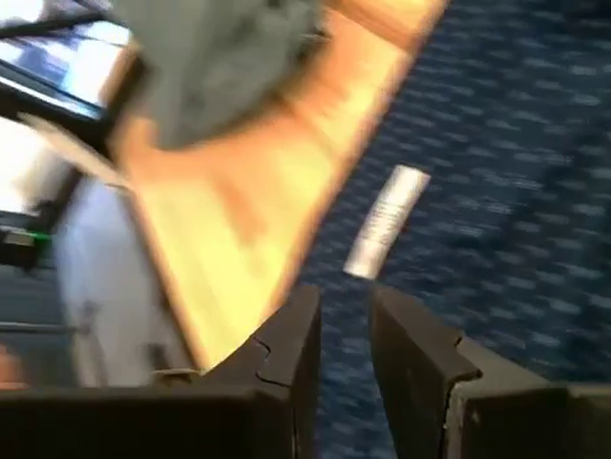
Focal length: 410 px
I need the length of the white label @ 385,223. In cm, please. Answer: 8.6
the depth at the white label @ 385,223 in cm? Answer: 29.0
